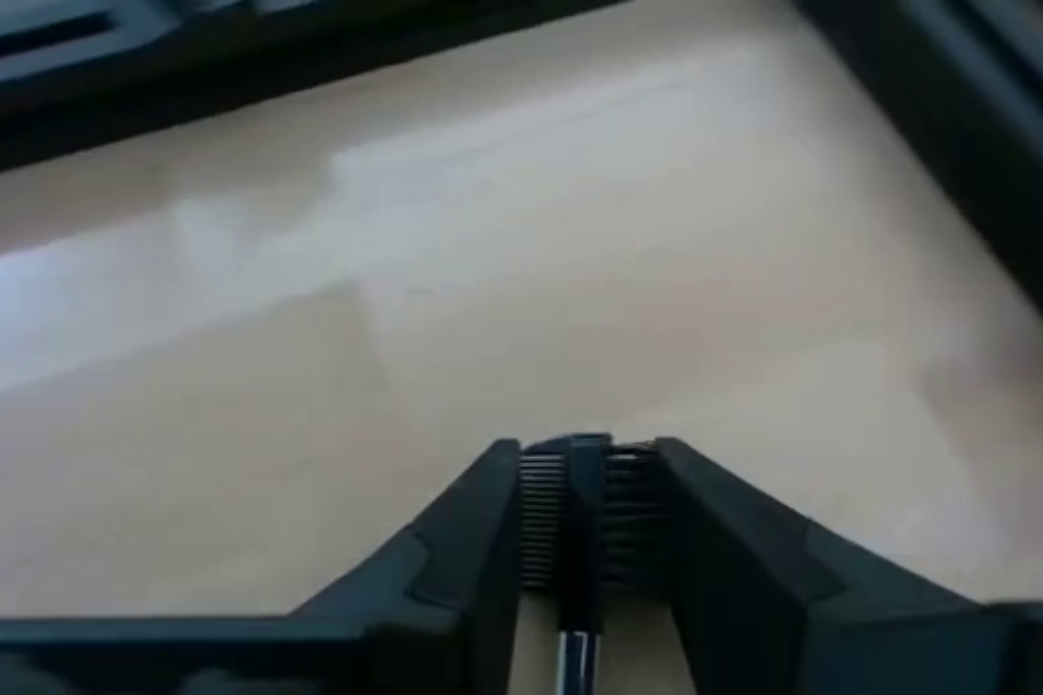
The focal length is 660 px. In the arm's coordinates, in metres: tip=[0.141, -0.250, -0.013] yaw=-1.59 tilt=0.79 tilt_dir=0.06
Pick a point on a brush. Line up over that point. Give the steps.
Brush: at (571, 610)
Going straight down, the gripper lands at: (598, 472)
Error right in the image ≈ -0.005 m
Error up in the image ≈ -0.022 m
Image right, in the arm's axes = (cos(yaw), sin(yaw)) = (cos(-1.59), sin(-1.59)) = (-0.019, -1.000)
Image up, in the arm's axes = (-sin(yaw), cos(yaw)) = (1.000, -0.019)
Move = error right × image right + error up × image up = -0.005 × (-0.019, -1.000) + (-0.022) × (1.000, -0.019) = (-0.022, 0.005) m
New position = tip + move = (0.141, -0.250) + (-0.022, 0.005) = (0.119, -0.245) m
Length of the move = √((-0.022)² + 0.005²) = 0.023 m
Lined up to begin with (within 0.02 m)? 0.023 ≥ 0.02, so no
